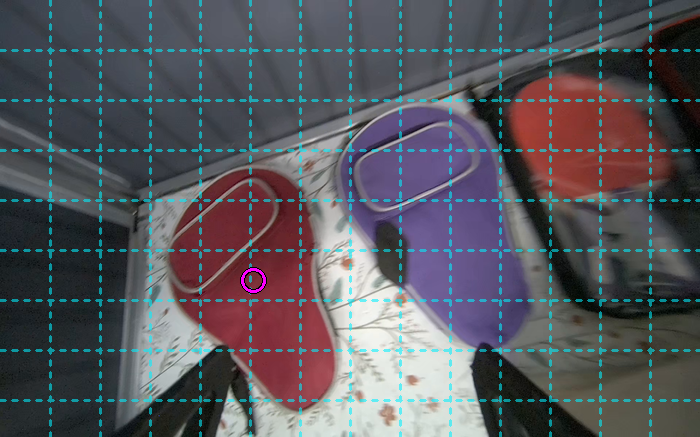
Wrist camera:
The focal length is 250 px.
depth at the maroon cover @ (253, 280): 0.278 m.
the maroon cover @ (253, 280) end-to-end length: 0.251 m.
